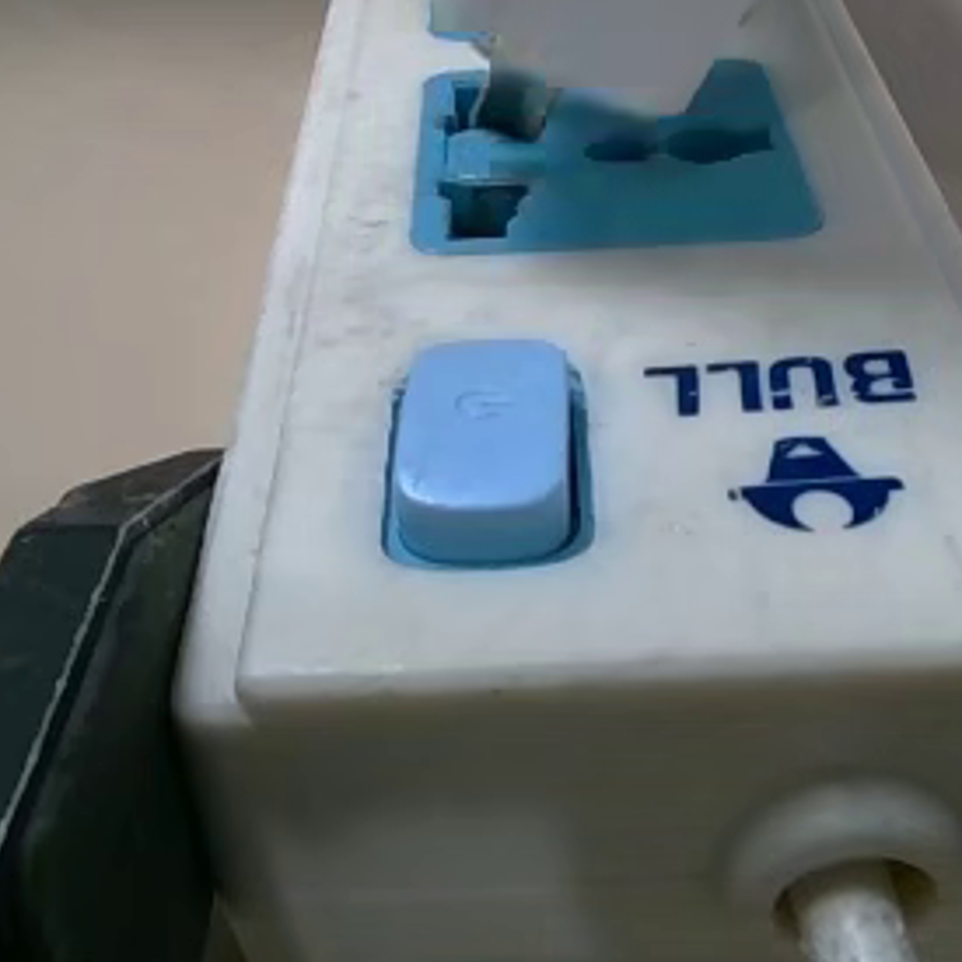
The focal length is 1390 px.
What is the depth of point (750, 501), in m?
0.082
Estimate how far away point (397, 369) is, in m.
0.093
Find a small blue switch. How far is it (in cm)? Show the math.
Location: (487, 411)
Edges: (393, 453), (575, 453)
Span in the image = 575 - 393 = 182 px
True span ≈ 1.1 cm
Depth = focal length × true span / span in the image = 1390 × 1.1 / 182 = 8.4 cm
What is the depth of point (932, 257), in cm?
10.2
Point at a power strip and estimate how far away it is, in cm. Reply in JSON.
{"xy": [659, 575], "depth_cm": 7.7}
